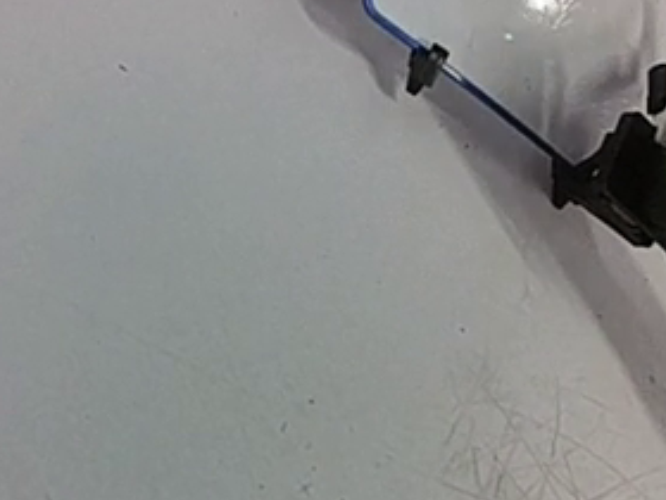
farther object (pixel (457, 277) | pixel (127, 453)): pixel (457, 277)
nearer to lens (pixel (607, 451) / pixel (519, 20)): pixel (607, 451)
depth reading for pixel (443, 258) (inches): 20.2
